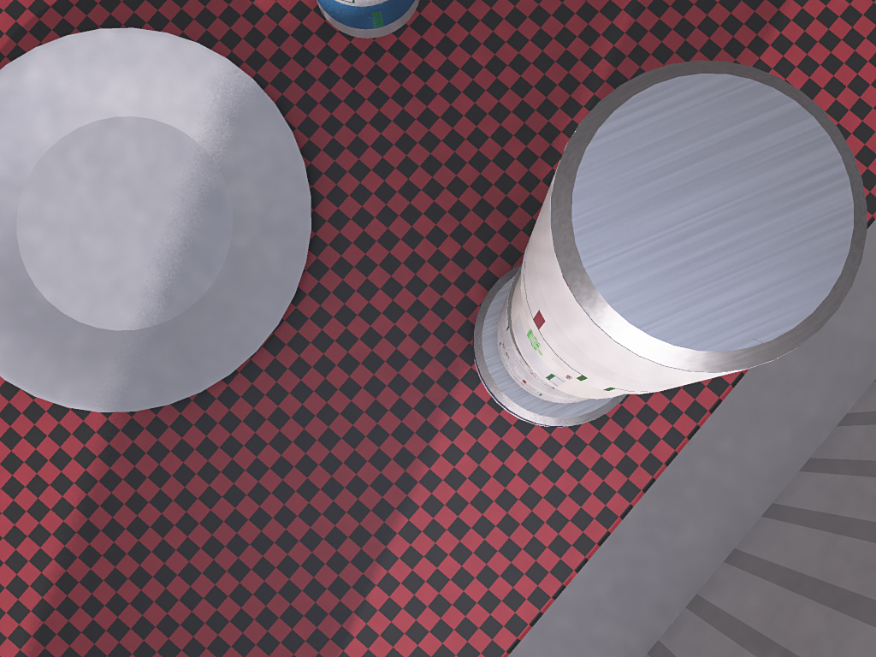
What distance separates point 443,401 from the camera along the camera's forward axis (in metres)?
0.66

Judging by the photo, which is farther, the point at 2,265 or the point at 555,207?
the point at 2,265

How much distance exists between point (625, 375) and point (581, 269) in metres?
0.06

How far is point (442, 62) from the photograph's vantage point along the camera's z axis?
0.68 meters

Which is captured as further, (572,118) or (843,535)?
(843,535)

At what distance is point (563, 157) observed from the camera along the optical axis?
26.8 cm

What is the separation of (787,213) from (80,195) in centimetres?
48.3

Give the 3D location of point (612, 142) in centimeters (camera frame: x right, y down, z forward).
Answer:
(3.6, -3.8, 26.5)

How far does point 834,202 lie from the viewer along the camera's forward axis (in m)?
0.26

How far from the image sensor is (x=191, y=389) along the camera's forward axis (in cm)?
64.4

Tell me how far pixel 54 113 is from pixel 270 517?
23.9 cm

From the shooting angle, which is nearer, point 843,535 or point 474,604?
point 474,604

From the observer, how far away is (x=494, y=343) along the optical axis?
62.8 cm

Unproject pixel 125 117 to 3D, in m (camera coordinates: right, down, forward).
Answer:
(-0.164, -0.111, 0.672)

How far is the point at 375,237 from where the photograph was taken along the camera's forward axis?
669 millimetres

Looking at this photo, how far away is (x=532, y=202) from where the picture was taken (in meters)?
0.67

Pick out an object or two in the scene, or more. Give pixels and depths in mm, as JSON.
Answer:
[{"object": "can", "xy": [693, 230], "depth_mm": 263}]

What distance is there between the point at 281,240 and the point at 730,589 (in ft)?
2.21
